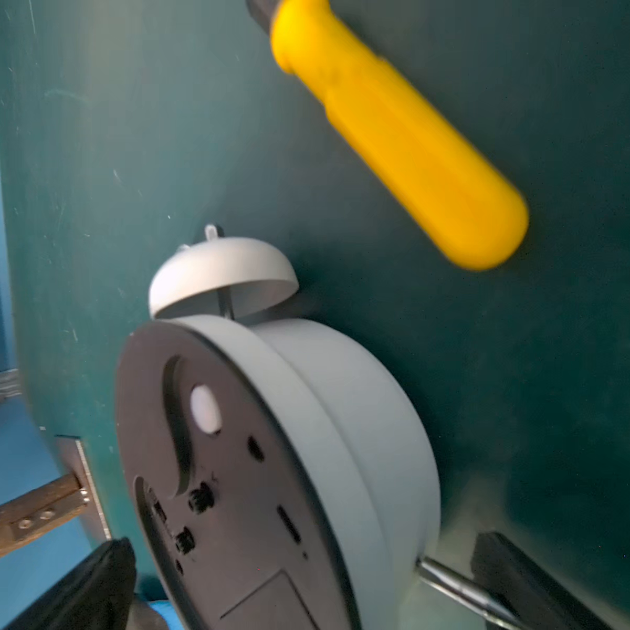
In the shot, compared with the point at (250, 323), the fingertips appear lower.
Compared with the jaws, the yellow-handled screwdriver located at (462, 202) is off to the right.
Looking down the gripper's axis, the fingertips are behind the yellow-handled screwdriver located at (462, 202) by 1.6 centimeters.
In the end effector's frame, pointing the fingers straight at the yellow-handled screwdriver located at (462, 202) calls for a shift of 3.3 centimeters right and 7.8 centimeters up.
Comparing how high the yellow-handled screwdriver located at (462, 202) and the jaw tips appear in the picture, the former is higher.
